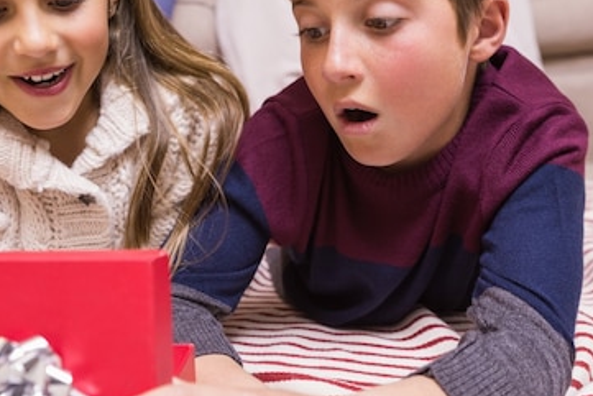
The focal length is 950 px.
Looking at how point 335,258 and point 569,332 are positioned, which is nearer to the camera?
point 569,332

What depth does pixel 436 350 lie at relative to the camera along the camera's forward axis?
94 cm

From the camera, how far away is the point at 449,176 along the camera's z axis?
90cm

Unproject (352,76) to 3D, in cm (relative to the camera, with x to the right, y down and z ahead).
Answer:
(5, -10, 80)

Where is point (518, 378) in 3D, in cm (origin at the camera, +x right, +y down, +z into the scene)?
(16, 13, 72)

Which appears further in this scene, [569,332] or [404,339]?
[404,339]

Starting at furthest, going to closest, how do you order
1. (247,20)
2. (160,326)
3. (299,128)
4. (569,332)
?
1. (247,20)
2. (299,128)
3. (569,332)
4. (160,326)

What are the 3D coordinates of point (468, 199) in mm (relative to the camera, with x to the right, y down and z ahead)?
(160, 1, 895)

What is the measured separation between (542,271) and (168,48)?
479 mm

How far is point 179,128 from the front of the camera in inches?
39.9

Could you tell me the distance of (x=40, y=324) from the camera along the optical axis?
56cm

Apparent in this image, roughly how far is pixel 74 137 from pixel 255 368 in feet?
1.13

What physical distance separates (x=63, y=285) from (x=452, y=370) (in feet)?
0.98

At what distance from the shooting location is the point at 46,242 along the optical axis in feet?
3.30

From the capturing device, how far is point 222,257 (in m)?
0.92

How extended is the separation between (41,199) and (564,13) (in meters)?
1.62

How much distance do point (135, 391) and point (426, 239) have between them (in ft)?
1.45

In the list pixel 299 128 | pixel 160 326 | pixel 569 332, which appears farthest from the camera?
pixel 299 128

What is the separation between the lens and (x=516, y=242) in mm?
812

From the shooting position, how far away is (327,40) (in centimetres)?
83

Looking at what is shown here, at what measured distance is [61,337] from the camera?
558mm

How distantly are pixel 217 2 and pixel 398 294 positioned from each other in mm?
1198
